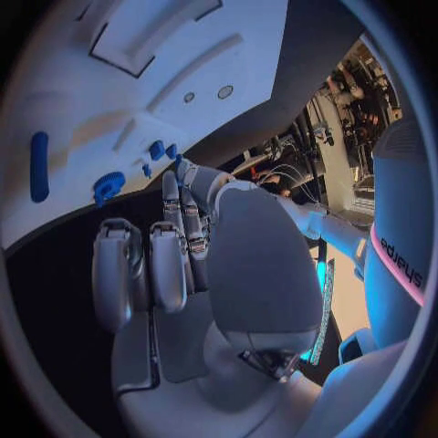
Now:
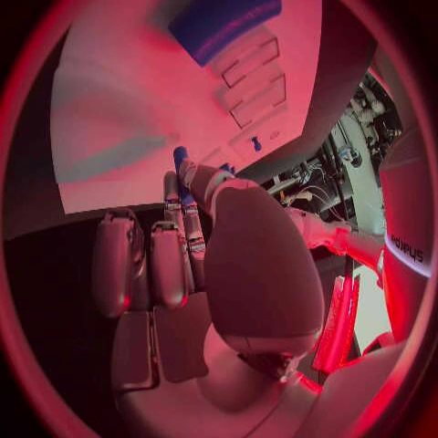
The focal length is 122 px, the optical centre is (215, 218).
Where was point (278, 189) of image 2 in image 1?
[249, 165]
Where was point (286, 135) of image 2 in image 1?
[249, 97]
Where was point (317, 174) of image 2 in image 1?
[288, 150]
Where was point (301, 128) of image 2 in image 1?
[270, 88]
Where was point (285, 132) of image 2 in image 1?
[245, 92]
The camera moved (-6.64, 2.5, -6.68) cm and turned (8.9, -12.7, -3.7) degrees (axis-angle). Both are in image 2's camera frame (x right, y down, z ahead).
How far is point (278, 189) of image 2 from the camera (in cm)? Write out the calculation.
Same point in image 1: (249, 165)
Lens distortion: too large to triangulate
Depth by eye ≈ 152.2 cm
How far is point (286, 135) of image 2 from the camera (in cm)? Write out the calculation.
Same point in image 1: (249, 97)
Lens distortion: too large to triangulate
Depth by eye ≈ 23.5 cm
